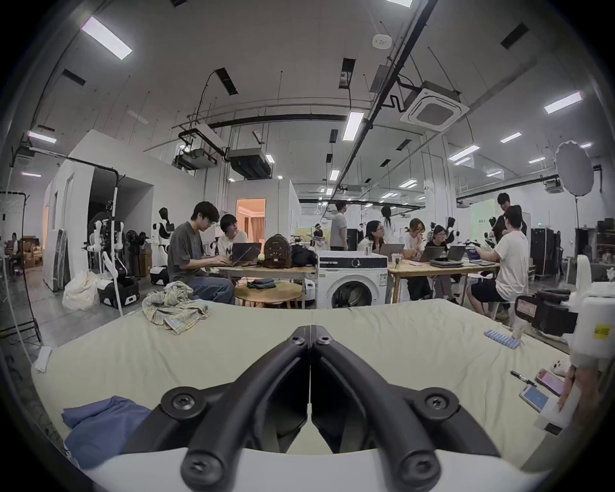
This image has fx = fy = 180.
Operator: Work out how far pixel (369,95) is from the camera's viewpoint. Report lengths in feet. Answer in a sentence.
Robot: I'd estimate 12.4 ft.
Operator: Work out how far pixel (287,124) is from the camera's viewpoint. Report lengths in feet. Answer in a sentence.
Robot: I'd estimate 18.6 ft.
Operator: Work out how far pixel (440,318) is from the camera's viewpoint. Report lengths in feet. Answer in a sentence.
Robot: I'd estimate 2.5 ft.
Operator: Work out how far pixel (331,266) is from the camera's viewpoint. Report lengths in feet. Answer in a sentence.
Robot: I'd estimate 4.6 ft.
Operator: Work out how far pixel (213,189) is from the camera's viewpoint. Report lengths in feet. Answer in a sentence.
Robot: I'd estimate 18.2 ft.
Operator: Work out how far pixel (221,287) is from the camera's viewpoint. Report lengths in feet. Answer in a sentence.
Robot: I'd estimate 4.5 ft.
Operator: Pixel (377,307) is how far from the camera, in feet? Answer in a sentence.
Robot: That's 3.4 ft.
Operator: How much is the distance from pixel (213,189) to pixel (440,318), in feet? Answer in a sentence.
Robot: The distance is about 21.8 ft.
